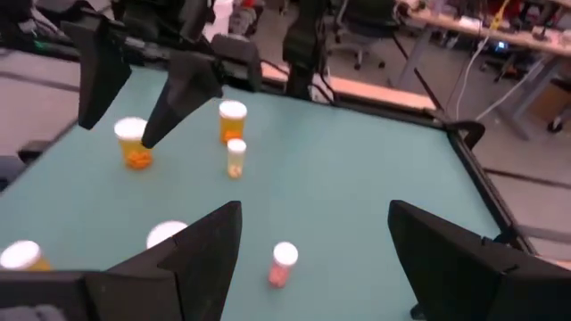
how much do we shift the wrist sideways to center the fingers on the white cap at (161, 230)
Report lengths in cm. Left 13.8 centimeters
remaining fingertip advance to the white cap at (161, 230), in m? 0.153 meters
